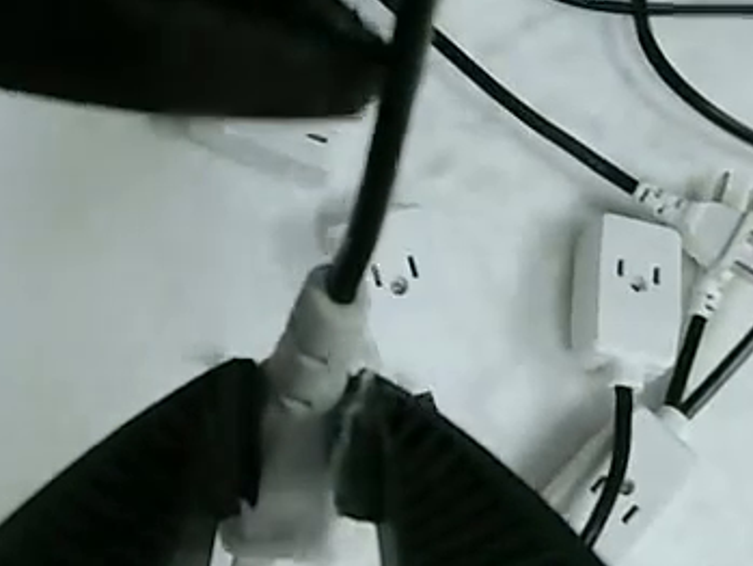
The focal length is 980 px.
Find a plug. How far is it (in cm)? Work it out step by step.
Position in the image: (626, 273)
Edge pixels: (626, 217), (626, 385)
Apparent span = 385 − 217 = 168 px
Physical span ≈ 5.5 cm
Distance from the camera = focal length × physical span ÷ apparent span = 980 × 5.5 ÷ 168 = 32.1 cm
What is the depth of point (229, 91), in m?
0.090
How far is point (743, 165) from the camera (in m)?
0.356
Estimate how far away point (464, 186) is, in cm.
33.2
